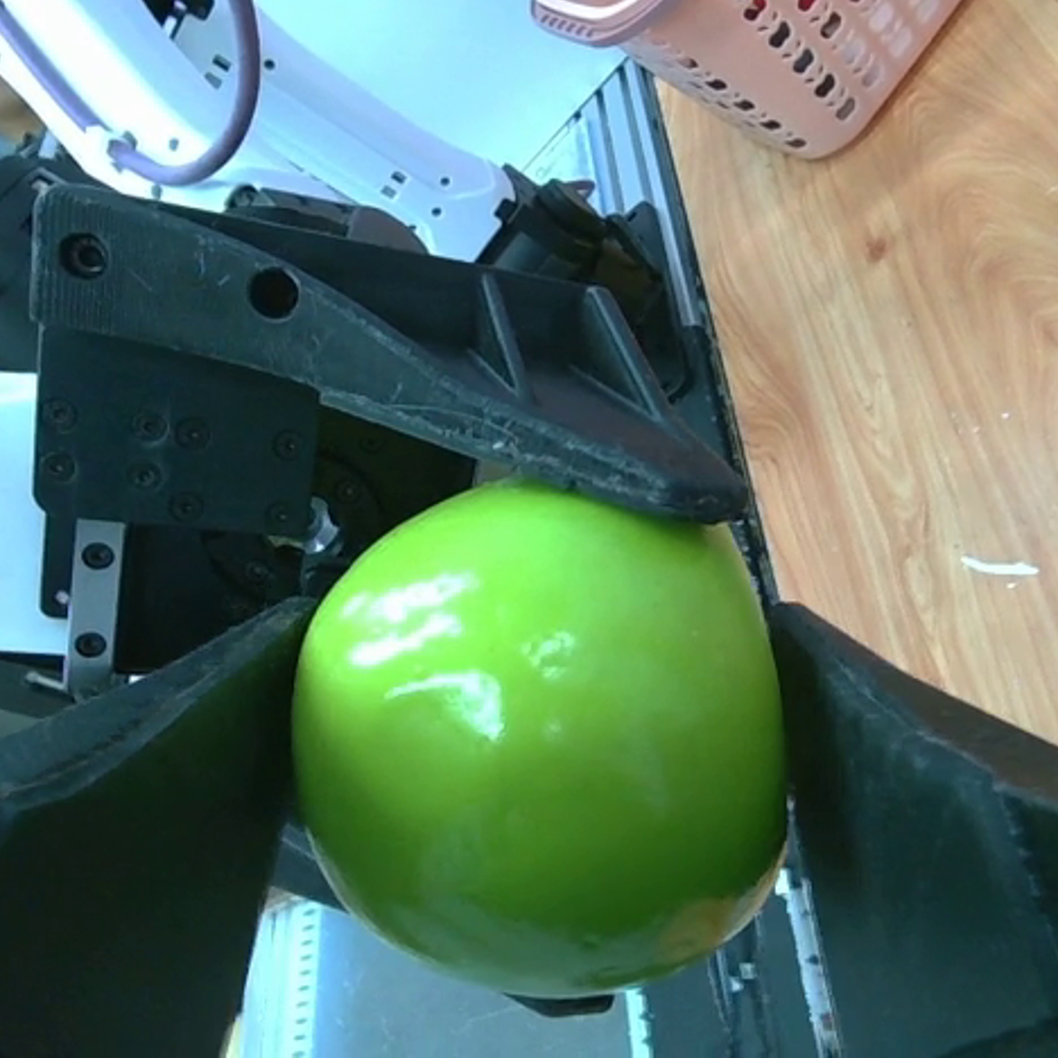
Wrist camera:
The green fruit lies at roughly 10 cm from the camera.
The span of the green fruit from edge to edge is 6 cm.
